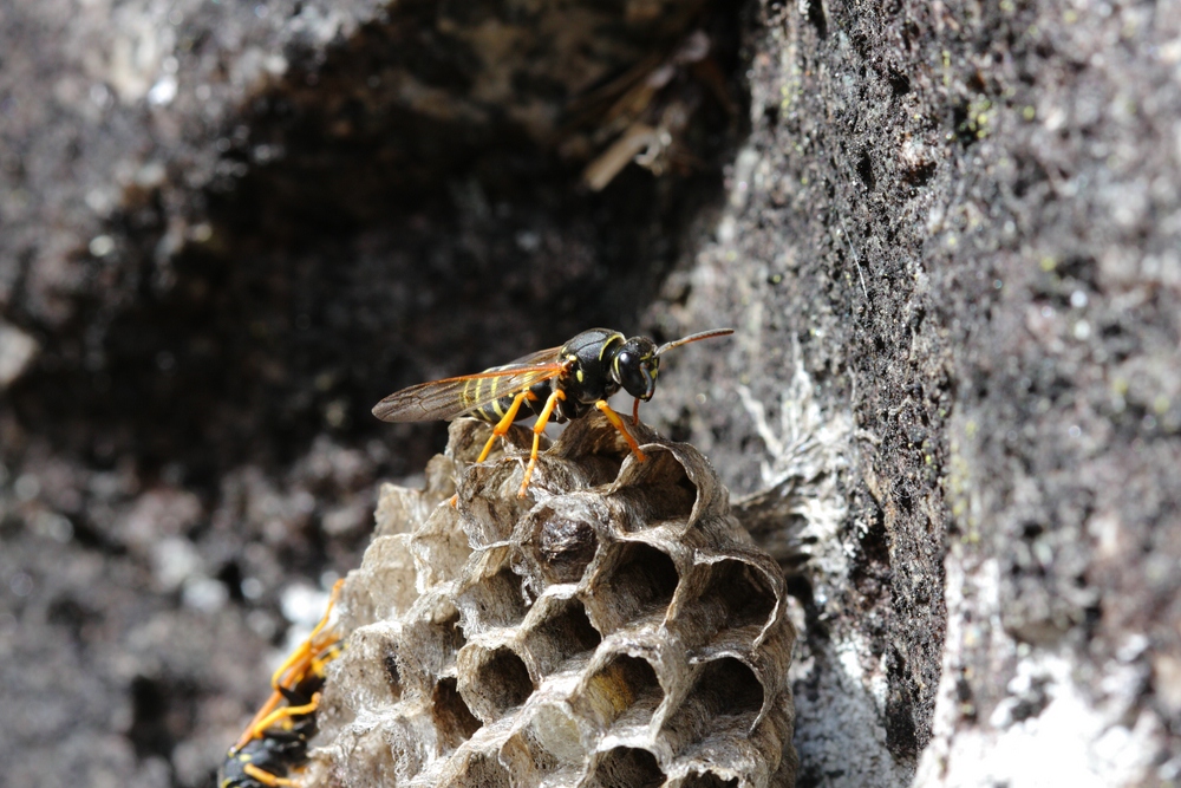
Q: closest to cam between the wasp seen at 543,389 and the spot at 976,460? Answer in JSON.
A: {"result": "spot at 976,460"}
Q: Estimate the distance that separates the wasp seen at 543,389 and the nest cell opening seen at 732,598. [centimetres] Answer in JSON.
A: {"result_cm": 1.7}
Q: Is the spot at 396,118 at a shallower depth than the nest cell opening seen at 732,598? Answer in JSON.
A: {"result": false}
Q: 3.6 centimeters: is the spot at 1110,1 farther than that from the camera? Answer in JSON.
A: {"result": true}
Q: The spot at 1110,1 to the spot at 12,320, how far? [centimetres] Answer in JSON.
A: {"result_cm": 9.4}
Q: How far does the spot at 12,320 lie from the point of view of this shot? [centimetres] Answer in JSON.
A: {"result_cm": 11.4}
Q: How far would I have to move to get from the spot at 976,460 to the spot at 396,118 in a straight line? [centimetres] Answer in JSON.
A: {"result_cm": 5.7}
